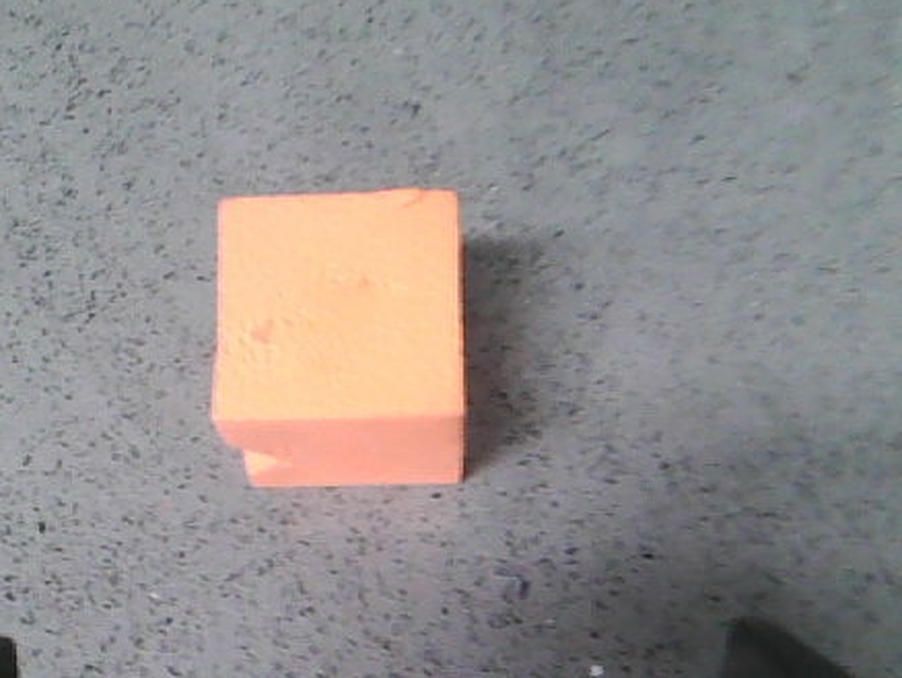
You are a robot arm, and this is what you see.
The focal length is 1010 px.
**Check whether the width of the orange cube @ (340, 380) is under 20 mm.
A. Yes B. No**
B

